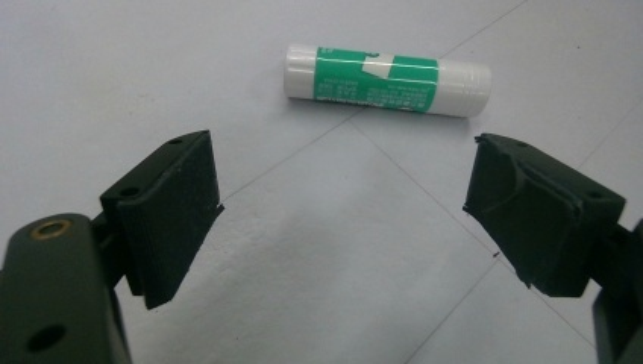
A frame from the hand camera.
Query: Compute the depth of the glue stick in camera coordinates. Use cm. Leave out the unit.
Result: 14.9
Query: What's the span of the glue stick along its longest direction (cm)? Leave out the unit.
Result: 9.4
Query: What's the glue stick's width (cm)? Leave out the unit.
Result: 2.3
